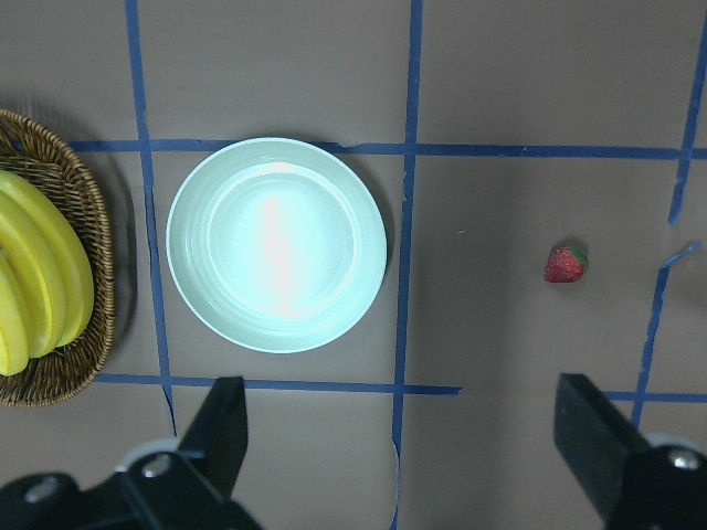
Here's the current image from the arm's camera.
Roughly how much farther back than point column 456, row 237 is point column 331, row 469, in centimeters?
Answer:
Around 7.4 centimetres
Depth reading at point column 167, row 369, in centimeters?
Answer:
Around 52.3 centimetres
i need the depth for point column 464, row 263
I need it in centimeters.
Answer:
Around 48.0 centimetres
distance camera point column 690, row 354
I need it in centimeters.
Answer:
Around 49.6 centimetres
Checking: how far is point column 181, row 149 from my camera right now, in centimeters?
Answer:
Around 46.2 centimetres
